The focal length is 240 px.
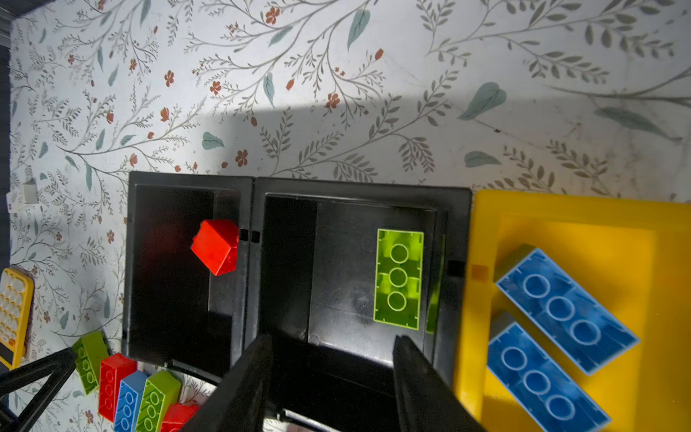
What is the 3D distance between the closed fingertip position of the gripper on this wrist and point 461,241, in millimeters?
71

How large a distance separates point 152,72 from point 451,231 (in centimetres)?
37.1

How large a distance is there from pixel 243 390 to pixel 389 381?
0.164m

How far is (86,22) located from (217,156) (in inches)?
12.09

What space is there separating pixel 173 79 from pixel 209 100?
64 millimetres

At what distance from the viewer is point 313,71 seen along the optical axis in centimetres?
22.2

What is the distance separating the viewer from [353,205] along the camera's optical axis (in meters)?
0.207

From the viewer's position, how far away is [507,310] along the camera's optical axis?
0.542 feet

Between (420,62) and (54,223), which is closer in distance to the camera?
(420,62)

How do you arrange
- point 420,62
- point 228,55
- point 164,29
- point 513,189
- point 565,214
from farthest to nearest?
point 164,29
point 228,55
point 420,62
point 513,189
point 565,214

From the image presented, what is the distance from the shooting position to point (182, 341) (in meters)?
0.236

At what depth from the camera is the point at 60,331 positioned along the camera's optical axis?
1.187 feet

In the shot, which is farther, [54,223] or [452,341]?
[54,223]

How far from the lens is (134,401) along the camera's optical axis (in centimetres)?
28.0

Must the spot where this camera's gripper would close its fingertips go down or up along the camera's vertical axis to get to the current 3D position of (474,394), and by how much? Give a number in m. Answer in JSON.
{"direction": "down", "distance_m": 0.025}

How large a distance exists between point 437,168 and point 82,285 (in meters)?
0.482

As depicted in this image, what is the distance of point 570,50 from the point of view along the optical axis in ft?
0.521

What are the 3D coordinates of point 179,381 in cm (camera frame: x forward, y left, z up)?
(28.0, 18.0, -18.3)

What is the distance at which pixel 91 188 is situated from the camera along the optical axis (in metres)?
0.337

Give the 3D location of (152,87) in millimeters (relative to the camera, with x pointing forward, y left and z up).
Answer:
(295, 223, 142)

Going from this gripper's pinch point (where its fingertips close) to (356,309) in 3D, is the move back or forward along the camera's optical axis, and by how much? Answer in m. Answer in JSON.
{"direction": "forward", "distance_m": 0.111}

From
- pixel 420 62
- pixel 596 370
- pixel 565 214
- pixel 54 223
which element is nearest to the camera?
pixel 565 214

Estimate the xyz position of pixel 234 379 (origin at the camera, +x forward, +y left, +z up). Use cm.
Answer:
(7.1, 3.0, -4.6)

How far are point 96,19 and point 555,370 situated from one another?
0.599 metres

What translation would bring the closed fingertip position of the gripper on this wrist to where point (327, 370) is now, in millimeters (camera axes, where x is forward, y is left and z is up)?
(118, 8, -79)

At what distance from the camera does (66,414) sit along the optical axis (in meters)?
0.359

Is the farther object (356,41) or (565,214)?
(356,41)
